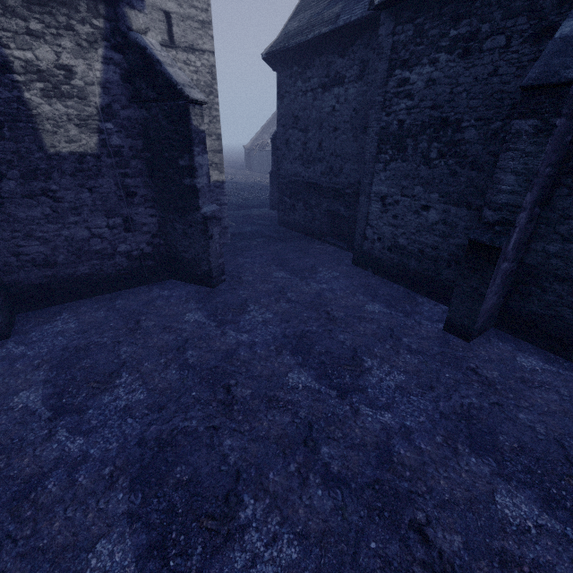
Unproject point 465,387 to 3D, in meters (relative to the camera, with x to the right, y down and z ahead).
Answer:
(3.24, 1.83, 5.20)

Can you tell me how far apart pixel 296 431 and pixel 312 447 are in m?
0.32

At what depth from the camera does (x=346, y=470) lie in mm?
3873

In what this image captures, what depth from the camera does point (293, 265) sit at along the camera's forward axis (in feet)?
33.5

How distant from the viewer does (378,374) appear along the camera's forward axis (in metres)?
5.46

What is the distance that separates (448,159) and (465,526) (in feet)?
22.9

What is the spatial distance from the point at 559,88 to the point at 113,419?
28.2ft

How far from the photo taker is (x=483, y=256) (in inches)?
220

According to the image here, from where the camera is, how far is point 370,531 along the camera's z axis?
3270 millimetres

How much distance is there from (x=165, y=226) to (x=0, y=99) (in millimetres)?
3949

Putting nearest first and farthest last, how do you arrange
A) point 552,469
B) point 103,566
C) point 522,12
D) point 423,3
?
point 103,566, point 552,469, point 522,12, point 423,3

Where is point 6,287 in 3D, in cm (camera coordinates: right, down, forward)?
(-679, 3, 695)

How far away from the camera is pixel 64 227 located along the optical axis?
713 centimetres

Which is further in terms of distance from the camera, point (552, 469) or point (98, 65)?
point (98, 65)

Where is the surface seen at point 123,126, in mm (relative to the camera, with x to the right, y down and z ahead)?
(-3999, -3911, 7012)

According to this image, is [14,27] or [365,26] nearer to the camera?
[14,27]

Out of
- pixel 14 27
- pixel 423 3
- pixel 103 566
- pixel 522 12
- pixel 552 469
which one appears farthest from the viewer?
pixel 423 3

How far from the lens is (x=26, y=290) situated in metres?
7.18

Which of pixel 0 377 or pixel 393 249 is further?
pixel 393 249

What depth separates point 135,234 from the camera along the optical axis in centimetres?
807

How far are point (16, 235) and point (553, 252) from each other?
11599mm

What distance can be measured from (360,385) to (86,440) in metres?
4.44

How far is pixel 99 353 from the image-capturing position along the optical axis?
19.6 feet
